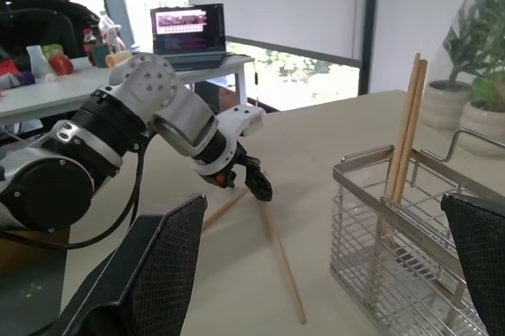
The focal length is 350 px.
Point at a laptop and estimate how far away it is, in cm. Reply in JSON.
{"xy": [188, 33], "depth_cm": 137.0}
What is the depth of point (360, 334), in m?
0.310
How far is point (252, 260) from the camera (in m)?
0.397
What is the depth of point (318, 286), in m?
0.361
